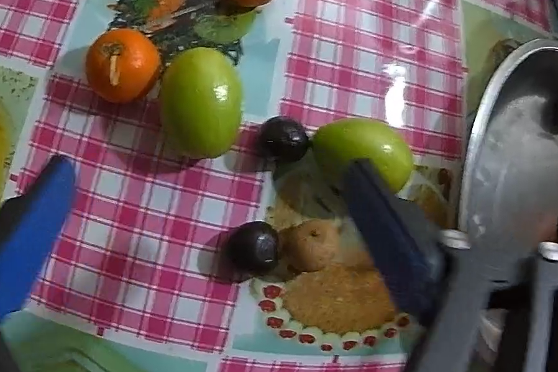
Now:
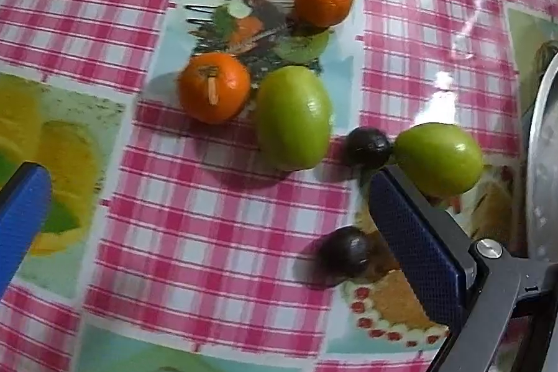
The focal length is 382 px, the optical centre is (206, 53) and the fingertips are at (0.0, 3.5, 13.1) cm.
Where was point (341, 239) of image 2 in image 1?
[248, 235]
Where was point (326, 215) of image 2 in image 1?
[236, 207]
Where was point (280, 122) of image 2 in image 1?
[182, 107]
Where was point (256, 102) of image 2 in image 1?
[162, 83]
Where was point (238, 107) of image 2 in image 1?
[144, 87]
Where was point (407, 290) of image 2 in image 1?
[323, 292]
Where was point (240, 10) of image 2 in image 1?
out of view
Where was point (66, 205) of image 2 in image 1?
out of view
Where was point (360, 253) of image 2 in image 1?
[266, 250]
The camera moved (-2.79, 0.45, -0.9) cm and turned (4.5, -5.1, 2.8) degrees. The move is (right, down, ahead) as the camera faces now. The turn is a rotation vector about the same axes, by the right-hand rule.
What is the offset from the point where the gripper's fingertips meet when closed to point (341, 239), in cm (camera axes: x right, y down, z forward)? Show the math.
In image 1: (248, 235)
Lens distortion: too large to triangulate
Estimated depth ~ 15.8 cm
Right of the camera ~ 6.4 cm
Down from the camera ~ 8.8 cm
From the fingertips = (right, down, depth) - fingertips = (6.4, 8.8, 15.8) - (0.0, 3.5, 13.1) = (6.4, 5.3, 2.7) cm
Would the fingertips close on that exact spot? no
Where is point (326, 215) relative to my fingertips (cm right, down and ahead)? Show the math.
In image 1: (236, 207)
Lens distortion: too large to triangulate
Estimated depth ~ 17.8 cm
Right of the camera ~ 6.2 cm
Down from the camera ~ 8.4 cm
From the fingertips = (right, down, depth) - fingertips = (6.2, 8.4, 17.8) - (0.0, 3.5, 13.1) = (6.2, 4.9, 4.7) cm
Would the fingertips close on that exact spot? no
